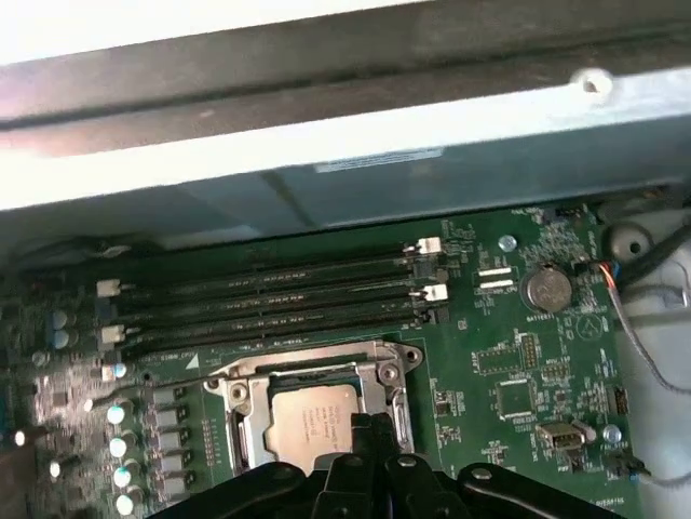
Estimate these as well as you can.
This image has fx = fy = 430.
Input: Which is farther from the spot the photo was taken from, point (241, 482) or point (583, 399)?
Output: Point (583, 399), by depth.
Input: How far are point (305, 363) and point (337, 367) from each other in millimetres? No need to be exact.
Output: My estimate is 16 millimetres.
Input: Let me know the depth of point (650, 294). I need it in millimetres. No need to be exact.
Output: About 215 millimetres from the camera.
Input: what depth is point (500, 383) at
I need it in millimetres. No need to be exact.
Output: It's about 198 millimetres away.
Input: Please tell me the depth of point (25, 468) as seen from the camera. I need it in millimetres. No need to be exact.
Output: Close to 194 millimetres.
Input: What depth does the camera see point (337, 367) at in millimetres? No need to be exact.
Output: 194 millimetres.
Input: For this image, is point (305, 363) less than 300 millimetres away from the camera?
Output: Yep.
